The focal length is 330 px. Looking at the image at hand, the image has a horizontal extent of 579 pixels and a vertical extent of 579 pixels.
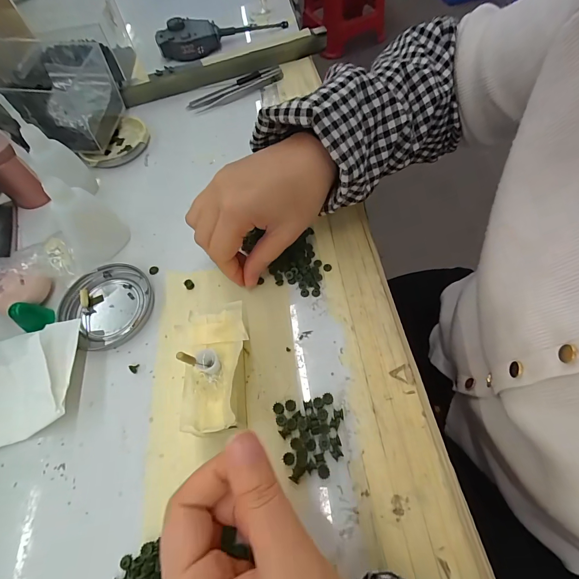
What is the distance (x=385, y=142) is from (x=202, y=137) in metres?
0.228

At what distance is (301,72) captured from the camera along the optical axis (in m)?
0.432

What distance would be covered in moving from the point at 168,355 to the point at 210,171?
211 millimetres

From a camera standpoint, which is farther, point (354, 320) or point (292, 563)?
point (354, 320)

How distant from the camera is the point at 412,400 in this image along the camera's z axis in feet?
0.759

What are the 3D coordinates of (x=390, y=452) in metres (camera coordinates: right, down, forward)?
(0.067, 0.108, 0.217)

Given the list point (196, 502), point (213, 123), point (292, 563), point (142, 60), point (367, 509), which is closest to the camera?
point (292, 563)

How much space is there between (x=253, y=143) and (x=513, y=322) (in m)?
0.238

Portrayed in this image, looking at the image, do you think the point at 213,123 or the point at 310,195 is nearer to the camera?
the point at 310,195

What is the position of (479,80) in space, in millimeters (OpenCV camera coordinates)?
(156, -171, 269)

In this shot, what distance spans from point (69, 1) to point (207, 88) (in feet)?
1.732

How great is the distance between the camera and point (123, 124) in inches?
16.03

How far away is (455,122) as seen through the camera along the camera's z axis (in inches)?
12.13

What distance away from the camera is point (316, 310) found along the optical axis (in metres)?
0.271

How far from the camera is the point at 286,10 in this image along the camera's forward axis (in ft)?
1.746

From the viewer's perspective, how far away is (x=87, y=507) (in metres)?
0.217

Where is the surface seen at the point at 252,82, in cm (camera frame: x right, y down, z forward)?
(-4.8, -26.5, 42.1)

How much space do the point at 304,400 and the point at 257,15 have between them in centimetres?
58.9

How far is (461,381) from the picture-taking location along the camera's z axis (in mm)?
312

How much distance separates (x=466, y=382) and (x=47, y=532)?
34.1cm

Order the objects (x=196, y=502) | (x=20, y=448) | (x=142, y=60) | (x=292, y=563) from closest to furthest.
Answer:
1. (x=292, y=563)
2. (x=196, y=502)
3. (x=20, y=448)
4. (x=142, y=60)

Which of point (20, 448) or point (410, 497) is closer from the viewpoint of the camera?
point (410, 497)

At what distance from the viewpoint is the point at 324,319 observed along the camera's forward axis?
0.267 meters
